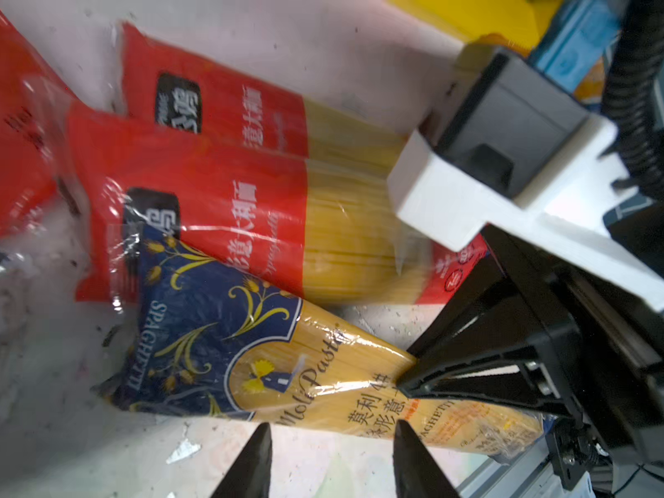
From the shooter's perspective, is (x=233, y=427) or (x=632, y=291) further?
(x=233, y=427)

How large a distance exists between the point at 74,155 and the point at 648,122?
18.7 centimetres

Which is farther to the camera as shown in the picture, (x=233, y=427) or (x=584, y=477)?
(x=584, y=477)

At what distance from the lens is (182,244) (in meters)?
0.116

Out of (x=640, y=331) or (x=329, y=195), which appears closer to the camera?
(x=640, y=331)

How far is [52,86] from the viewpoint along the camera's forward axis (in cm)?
12.2

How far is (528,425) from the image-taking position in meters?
0.164

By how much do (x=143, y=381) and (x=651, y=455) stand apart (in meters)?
0.172

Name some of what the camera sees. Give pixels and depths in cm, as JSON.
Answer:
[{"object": "spaghetti bag", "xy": [309, 380], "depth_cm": 12.6}]

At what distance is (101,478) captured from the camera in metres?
0.127

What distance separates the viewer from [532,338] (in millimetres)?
98

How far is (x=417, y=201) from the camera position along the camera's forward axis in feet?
0.230

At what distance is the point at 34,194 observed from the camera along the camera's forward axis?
11.8 cm

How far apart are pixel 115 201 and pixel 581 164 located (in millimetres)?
155

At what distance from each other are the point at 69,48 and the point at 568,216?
0.247 meters

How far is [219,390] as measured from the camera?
0.119 m

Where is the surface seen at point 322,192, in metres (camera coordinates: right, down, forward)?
(-0.006, -0.028, 0.157)

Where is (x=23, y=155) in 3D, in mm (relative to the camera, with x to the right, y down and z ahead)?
(-125, -35, 116)
